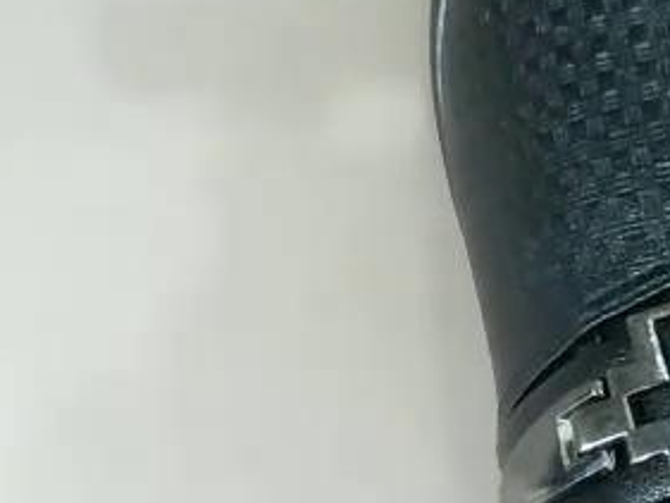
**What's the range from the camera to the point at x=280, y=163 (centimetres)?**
Approx. 17.9 centimetres

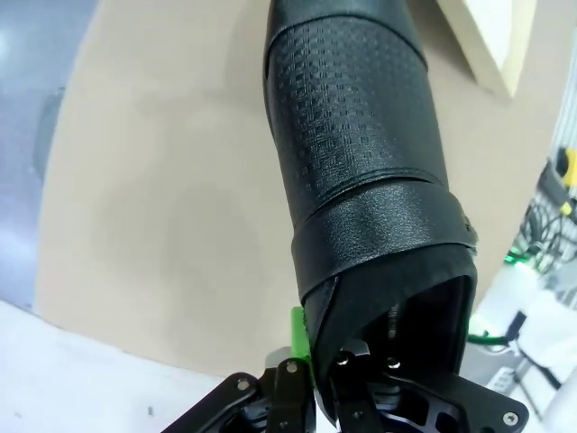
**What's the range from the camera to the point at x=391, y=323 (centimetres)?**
Approx. 12.2 centimetres

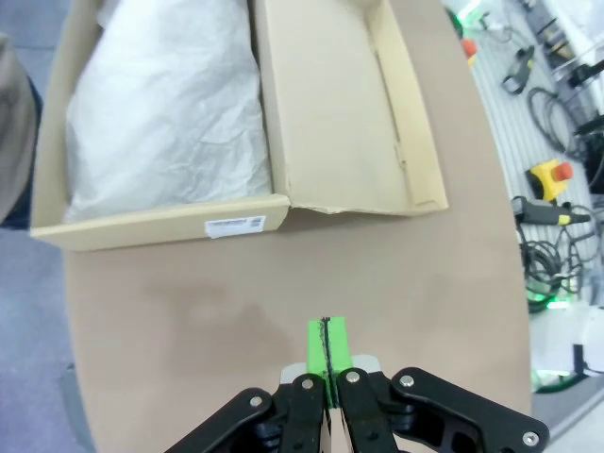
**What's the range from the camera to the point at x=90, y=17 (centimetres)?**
Approx. 27.6 centimetres

